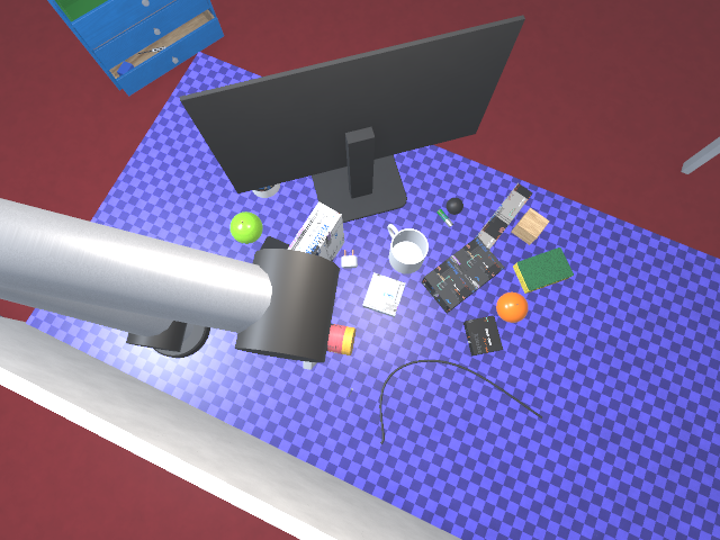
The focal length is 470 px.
distance from camera to the box at pixel <384, 295> - 111.4 cm
sensor-to-mug at pixel <407, 250> distance - 116.6 cm
closer to viewer the monitor at pixel <353, 111> vs the block at pixel <530, 226> - The monitor
sensor-to-point at <529, 288> distance - 110.7 cm
